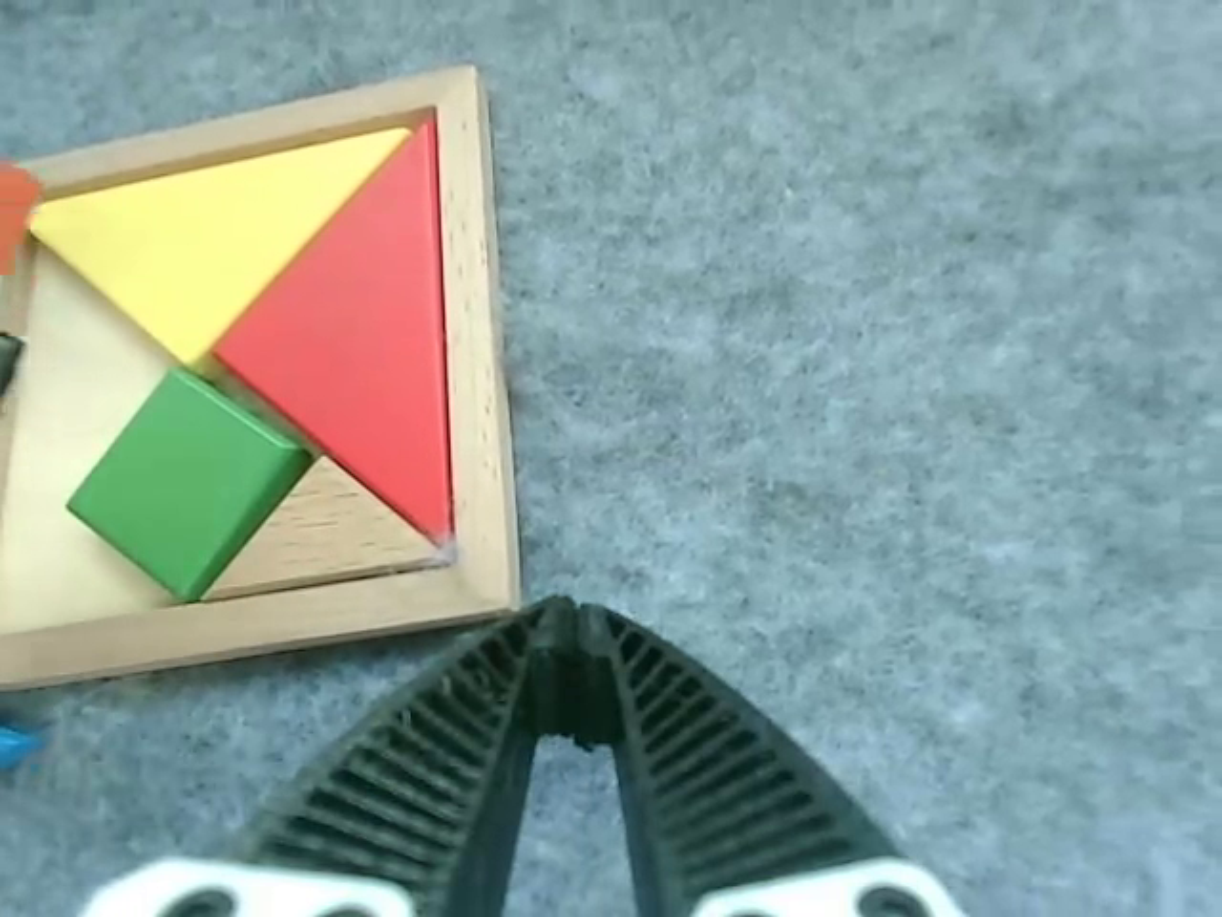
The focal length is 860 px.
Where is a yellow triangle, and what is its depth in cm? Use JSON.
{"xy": [184, 247], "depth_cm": 17.8}
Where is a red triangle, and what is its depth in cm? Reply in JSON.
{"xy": [340, 342], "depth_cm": 16.5}
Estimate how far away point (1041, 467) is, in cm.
14.3
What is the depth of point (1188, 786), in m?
0.127
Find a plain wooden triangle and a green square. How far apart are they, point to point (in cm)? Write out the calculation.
Plain wooden triangle: at (333, 533), depth ≈ 15.3 cm
Green square: at (193, 476), depth ≈ 16.2 cm
Difference in the image plane ≈ 3.1 cm
Depth difference = 16.2 − 15.3 = 0.9 cm
Distance = √(difference in the image plane² + depth difference²) = √(3.1² + 0.9²) = 3.2 cm
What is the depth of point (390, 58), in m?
0.197
